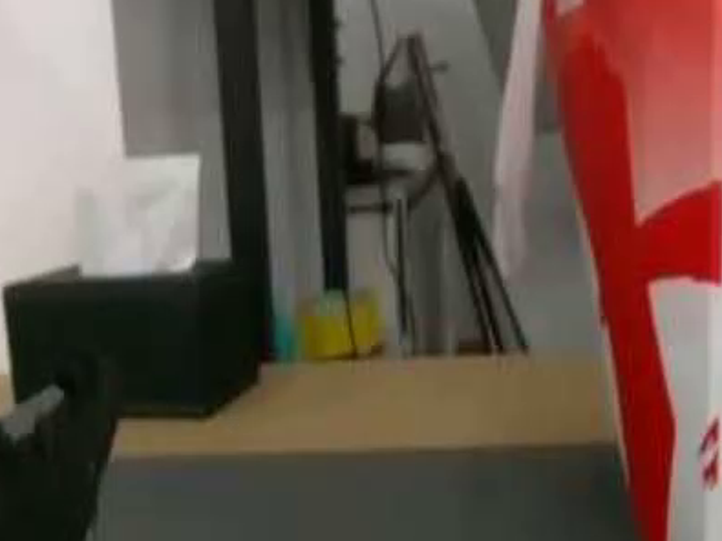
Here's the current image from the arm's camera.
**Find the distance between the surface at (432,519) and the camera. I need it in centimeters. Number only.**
57.1

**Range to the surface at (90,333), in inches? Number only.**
32.6

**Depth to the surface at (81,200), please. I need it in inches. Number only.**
35.8

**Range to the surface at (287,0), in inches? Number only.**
56.6

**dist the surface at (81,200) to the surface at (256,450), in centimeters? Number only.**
31.5

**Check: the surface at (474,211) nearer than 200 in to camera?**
yes

